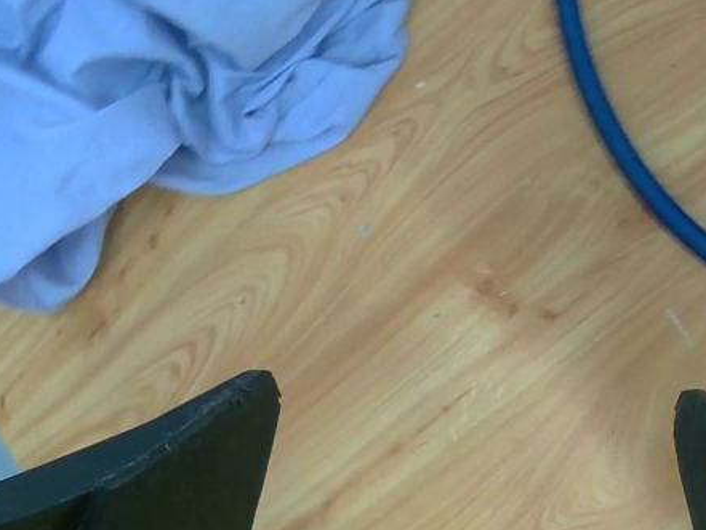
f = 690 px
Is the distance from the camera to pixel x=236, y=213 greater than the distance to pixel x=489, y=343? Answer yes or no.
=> yes
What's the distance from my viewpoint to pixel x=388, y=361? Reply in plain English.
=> Relative to the camera, pixel x=388, y=361 sits at a depth of 38.4 centimeters.
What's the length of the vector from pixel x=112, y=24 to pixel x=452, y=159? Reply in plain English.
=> From pixel x=112, y=24 to pixel x=452, y=159 it is 17.1 centimeters.
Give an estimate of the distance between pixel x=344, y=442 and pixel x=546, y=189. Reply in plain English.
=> Between pixel x=344, y=442 and pixel x=546, y=189, the distance is 18.0 centimeters.
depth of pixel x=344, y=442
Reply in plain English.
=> Relative to the camera, pixel x=344, y=442 sits at a depth of 39.5 centimeters.
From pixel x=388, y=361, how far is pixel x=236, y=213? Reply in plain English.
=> The real-world distance between pixel x=388, y=361 and pixel x=236, y=213 is approximately 12.4 centimeters.
